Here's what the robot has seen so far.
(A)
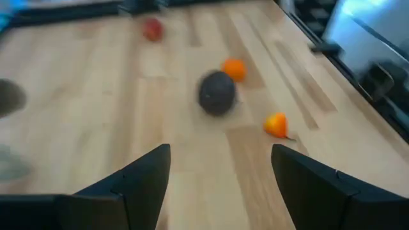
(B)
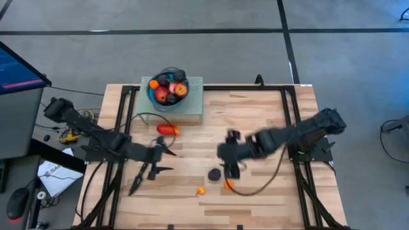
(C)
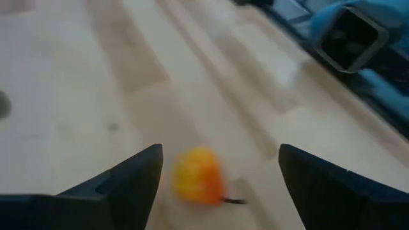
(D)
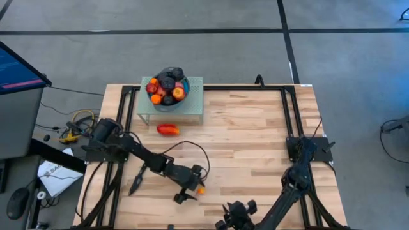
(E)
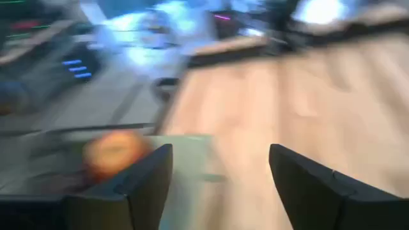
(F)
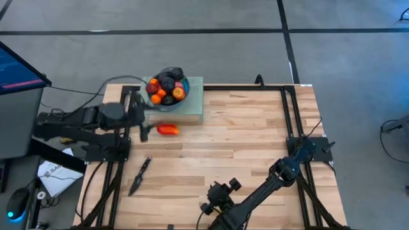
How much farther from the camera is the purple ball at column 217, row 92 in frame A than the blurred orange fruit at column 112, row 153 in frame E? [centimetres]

7.1

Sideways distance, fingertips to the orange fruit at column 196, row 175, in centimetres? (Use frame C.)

left: 1.5

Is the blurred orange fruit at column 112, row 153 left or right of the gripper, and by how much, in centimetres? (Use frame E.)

left: 10.8

